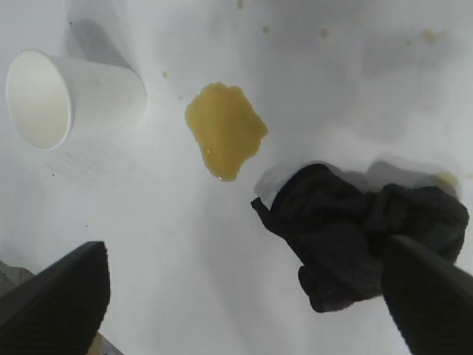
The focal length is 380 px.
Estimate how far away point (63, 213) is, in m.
0.403
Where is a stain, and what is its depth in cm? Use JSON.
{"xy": [229, 131], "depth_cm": 28.3}
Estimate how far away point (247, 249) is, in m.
0.293
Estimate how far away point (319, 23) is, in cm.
23.7
